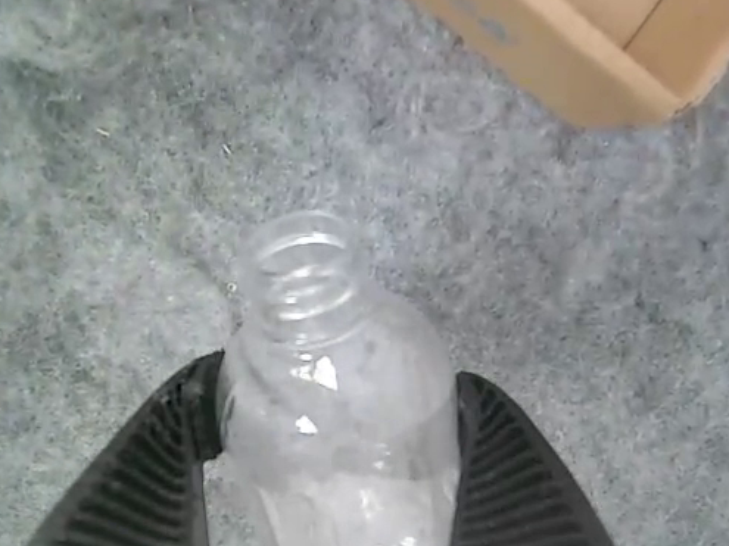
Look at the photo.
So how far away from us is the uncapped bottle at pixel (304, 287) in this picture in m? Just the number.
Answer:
0.128
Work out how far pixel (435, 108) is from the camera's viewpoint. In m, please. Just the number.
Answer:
0.183
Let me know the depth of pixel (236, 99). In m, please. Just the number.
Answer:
0.179
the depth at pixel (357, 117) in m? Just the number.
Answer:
0.182
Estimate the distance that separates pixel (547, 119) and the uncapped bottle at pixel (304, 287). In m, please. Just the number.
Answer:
0.097
